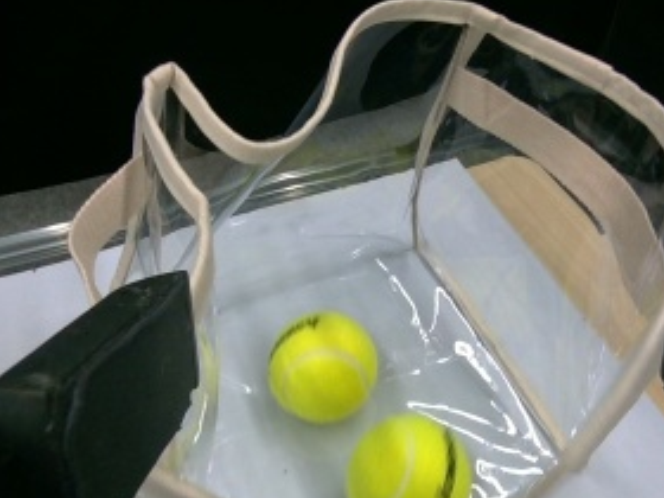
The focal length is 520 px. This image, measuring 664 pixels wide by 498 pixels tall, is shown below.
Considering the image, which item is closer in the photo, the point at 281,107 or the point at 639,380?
the point at 639,380

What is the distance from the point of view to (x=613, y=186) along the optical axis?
0.848 feet

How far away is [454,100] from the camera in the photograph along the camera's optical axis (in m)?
0.298

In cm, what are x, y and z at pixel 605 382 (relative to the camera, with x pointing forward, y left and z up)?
(34.7, -19.6, -9.6)

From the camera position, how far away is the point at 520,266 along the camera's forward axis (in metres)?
0.417

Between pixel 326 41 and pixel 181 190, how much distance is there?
1.072 m

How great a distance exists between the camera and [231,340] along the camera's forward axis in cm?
37.1

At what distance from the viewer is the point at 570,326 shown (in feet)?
1.243

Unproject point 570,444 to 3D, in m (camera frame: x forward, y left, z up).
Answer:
(0.305, -0.149, -0.123)

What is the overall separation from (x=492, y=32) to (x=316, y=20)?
95.0cm

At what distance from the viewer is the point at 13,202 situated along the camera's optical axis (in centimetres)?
128.6

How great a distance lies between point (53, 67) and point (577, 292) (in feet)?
3.543

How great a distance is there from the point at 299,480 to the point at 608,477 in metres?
0.193

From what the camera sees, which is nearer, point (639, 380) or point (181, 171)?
point (181, 171)

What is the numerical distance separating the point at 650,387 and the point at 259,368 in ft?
0.932

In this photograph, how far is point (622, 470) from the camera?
307 mm

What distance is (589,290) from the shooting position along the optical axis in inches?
15.85

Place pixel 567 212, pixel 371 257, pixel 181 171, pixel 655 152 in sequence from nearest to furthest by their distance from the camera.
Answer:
1. pixel 181 171
2. pixel 655 152
3. pixel 371 257
4. pixel 567 212

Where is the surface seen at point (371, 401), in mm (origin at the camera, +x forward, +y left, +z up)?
(341, -27, -102)

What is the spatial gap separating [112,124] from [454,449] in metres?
1.156

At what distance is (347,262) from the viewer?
0.417 m

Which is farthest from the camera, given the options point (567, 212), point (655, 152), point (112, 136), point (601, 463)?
point (112, 136)
